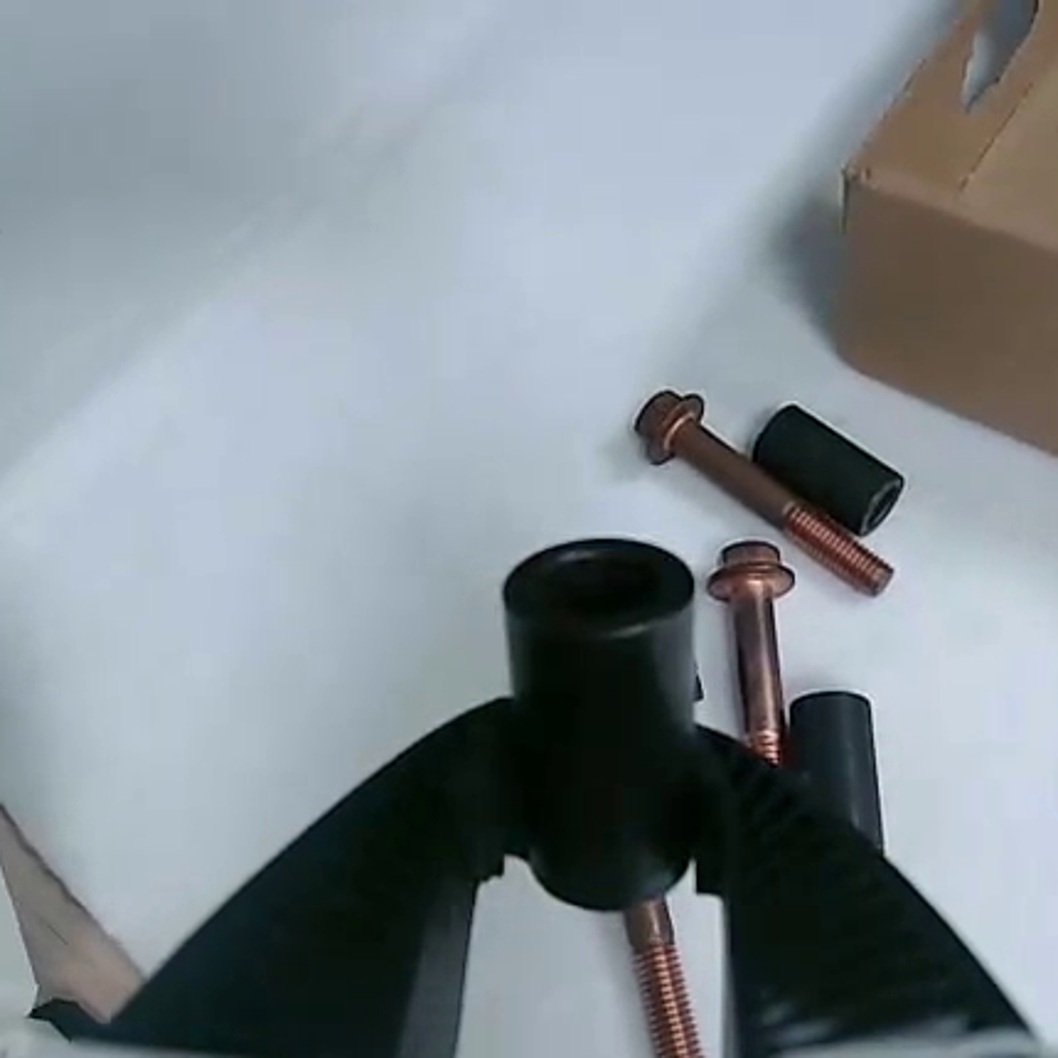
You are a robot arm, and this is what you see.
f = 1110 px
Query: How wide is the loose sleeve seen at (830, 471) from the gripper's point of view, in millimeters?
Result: My estimate is 18mm.
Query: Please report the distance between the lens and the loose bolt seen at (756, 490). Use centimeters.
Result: 27.5cm, roughly.
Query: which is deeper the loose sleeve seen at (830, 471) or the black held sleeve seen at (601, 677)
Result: My answer is the loose sleeve.
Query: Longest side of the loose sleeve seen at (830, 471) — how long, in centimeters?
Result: Estimated 3.8cm.
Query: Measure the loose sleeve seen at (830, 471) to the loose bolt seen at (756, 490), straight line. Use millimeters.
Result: ~19mm
